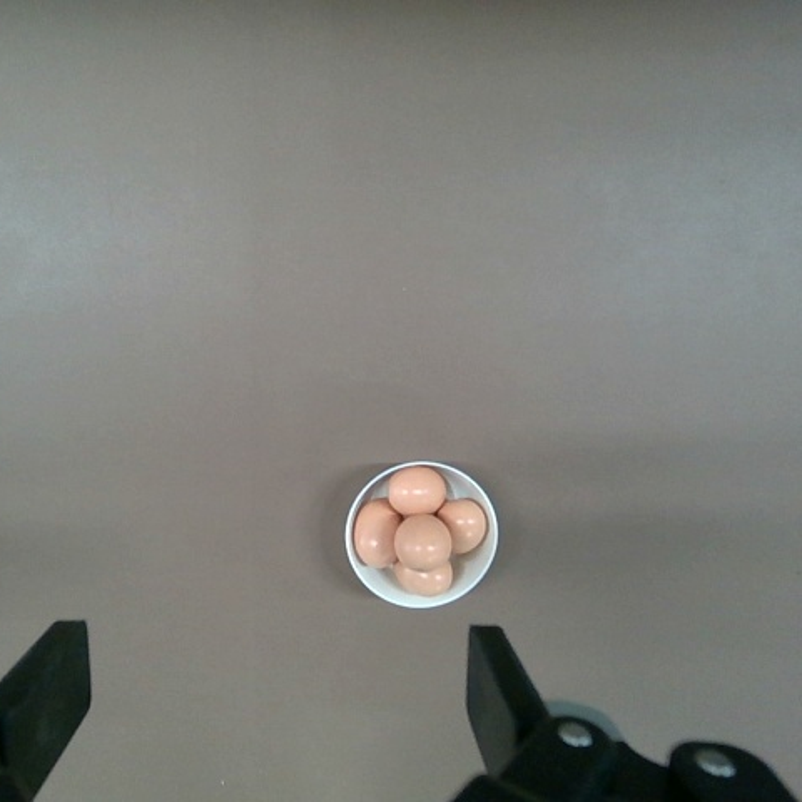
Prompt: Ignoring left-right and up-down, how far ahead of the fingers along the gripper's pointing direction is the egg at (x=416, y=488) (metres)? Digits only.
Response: 0.330

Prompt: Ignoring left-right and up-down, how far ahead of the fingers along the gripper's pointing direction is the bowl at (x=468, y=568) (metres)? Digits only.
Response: 0.340

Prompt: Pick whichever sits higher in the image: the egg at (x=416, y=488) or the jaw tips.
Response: the egg at (x=416, y=488)

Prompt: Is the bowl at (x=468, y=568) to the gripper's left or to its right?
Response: right

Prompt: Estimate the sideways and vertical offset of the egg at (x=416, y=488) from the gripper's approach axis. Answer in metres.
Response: right by 0.083, then down by 0.044

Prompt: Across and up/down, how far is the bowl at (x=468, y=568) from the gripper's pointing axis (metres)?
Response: right by 0.127, then down by 0.113

